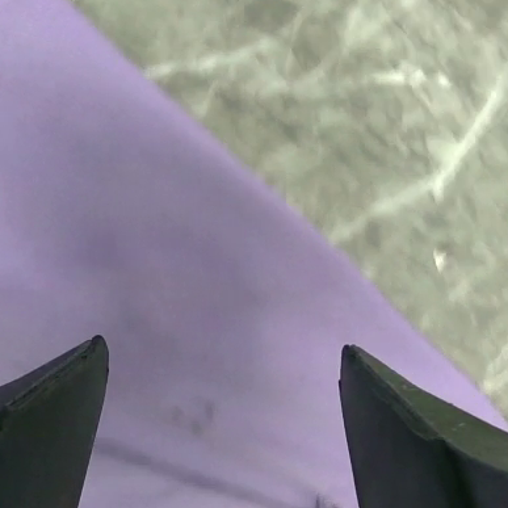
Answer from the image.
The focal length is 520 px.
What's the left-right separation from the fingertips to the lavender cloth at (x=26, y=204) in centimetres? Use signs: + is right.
-6.9
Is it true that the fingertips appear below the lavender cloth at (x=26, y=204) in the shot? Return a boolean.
True
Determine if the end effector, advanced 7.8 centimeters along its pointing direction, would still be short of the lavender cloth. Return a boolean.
False
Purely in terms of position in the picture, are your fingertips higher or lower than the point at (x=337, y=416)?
Higher
